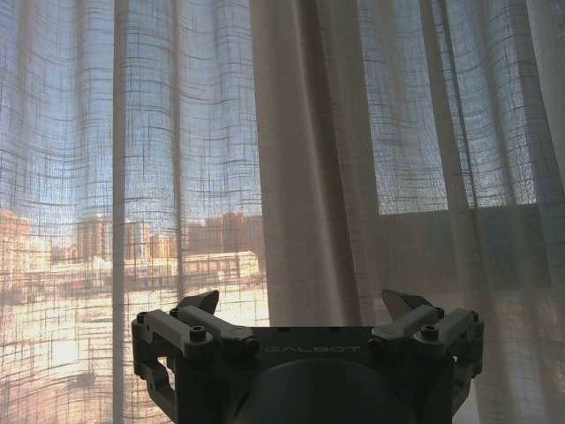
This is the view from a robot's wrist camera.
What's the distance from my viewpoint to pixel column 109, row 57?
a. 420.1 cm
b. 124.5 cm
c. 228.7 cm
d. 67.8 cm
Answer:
d.
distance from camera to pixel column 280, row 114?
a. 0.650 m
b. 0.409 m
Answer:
a.
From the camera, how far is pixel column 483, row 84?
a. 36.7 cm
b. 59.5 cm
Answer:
b.
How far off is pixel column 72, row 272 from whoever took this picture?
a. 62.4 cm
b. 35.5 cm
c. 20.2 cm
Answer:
a.
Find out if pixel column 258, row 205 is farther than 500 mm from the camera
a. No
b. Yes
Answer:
b.
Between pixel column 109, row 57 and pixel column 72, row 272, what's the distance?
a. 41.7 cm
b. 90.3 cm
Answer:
a.
